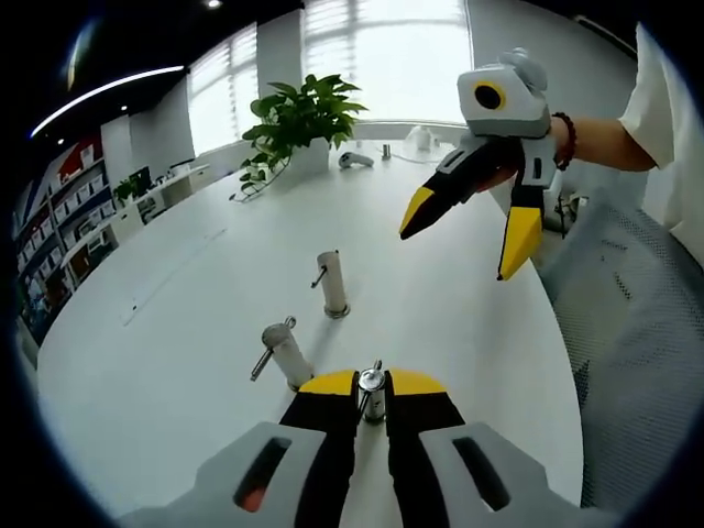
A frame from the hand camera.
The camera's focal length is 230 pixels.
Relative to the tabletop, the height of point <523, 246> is 0.11 m.
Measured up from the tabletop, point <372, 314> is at 0.00 m.
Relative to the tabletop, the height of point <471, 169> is 0.13 m.
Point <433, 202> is 0.11 m above the tabletop.
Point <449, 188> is 0.12 m above the tabletop.
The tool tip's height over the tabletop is 0.06 m.
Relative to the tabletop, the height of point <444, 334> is 0.00 m.
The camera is 0.17 m above the tabletop.
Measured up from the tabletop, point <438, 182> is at 0.12 m.
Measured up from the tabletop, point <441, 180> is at 0.12 m.
